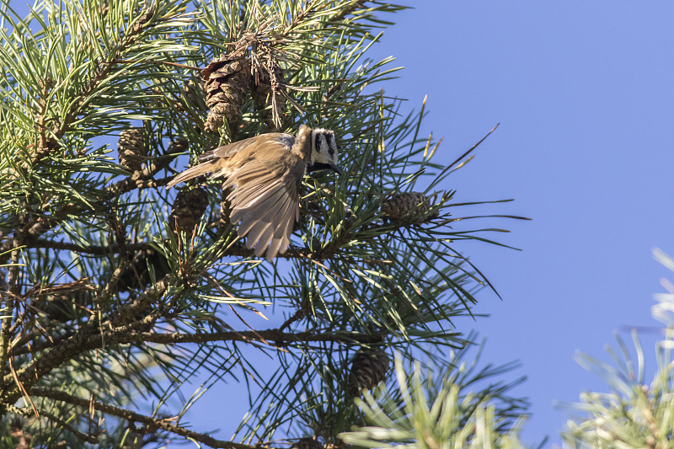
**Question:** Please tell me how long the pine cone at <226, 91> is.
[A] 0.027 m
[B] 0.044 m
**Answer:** B

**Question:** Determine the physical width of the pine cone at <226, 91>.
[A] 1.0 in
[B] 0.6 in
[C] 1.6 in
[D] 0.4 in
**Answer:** A

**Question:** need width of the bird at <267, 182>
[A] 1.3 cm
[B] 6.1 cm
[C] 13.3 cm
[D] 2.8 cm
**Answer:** B

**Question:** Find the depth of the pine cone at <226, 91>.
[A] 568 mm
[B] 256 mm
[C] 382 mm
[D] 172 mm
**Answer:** A

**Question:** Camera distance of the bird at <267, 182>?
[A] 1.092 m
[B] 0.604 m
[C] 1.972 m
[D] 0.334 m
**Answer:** B

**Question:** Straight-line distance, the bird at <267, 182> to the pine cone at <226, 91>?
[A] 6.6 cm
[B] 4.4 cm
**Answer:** A

